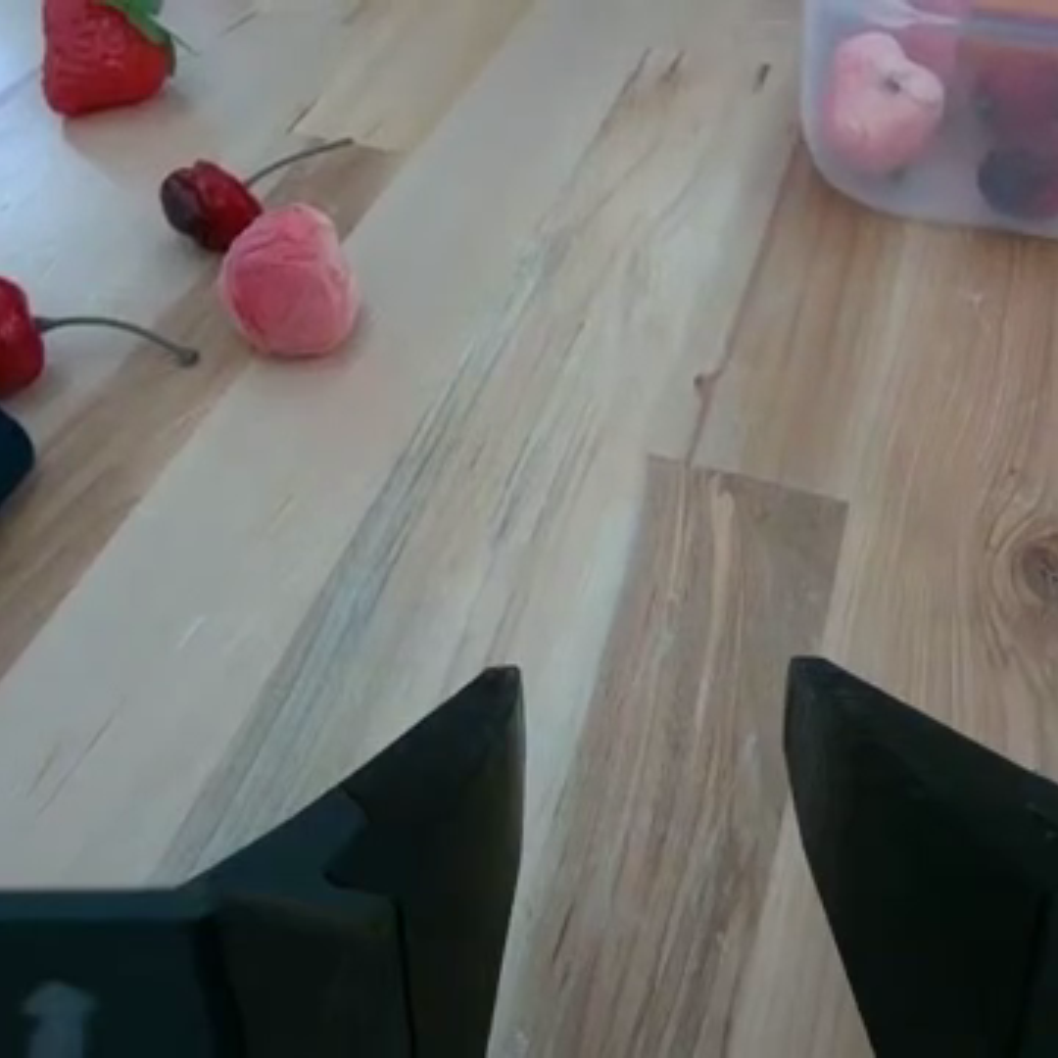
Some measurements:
Scanning this image right to left, as in Arabic, would you reach the pink ball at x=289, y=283 after or before the centre?
1: before
2: after
2
Bucketing x into two bins where bin 0 is the left half, which does the strawberry at x=113, y=69 fall in, column 1 or column 0?
1: column 1
2: column 0
2
A person stands across from the camera looking straight at it. To that person, is the strawberry at x=113, y=69 on the right or left side of the pink ball?
1: right
2: left
1
Discarding the one that sits higher in the picture, which of the strawberry at x=113, y=69 or the pink ball is kept?
1: the pink ball
2: the strawberry
1
If this picture were rotated 90 degrees clockwise, which of the strawberry at x=113, y=69 or the pink ball would be further left?
1: the pink ball
2: the strawberry
1
